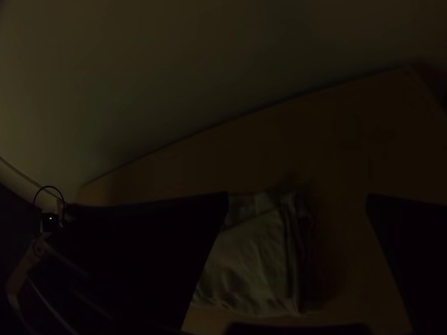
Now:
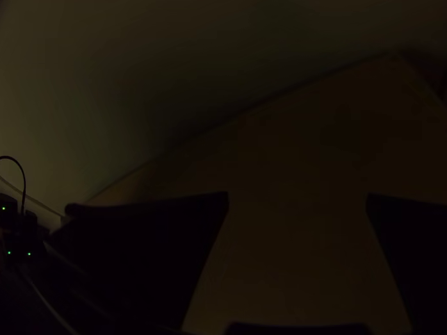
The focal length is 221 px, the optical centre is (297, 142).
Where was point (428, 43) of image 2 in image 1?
[439, 58]
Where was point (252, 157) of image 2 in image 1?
[268, 154]
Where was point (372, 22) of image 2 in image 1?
[391, 35]
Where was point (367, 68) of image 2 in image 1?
[382, 79]
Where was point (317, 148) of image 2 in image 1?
[332, 151]
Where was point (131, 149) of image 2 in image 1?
[138, 135]
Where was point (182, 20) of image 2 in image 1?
[211, 13]
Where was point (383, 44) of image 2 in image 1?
[398, 56]
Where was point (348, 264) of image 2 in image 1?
[356, 260]
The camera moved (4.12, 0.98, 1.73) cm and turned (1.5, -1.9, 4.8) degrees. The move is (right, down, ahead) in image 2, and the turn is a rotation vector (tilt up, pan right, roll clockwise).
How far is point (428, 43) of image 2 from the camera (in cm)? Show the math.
Match in image 1: (439, 58)
Lens distortion: too large to triangulate
Estimated depth ≈ 45.7 cm
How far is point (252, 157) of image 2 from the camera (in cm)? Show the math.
Match in image 1: (268, 154)
Lens distortion: small
With the camera's turn undone = (268, 154) rotated by (-1.5, 1.9, -4.8) degrees = (277, 162)
Disparity in x = 277 - 252 = 25 px
Pixels from centre = 277 - 297 = -20 px
Depth = (focal length * move right - pixels from centre * move ahead) / disparity = (221 * 4.12 - (-20) * 1.73) / 25 = (910.52 - (-34.6)) / 25 = 945.12 / 25 = 37.8 cm
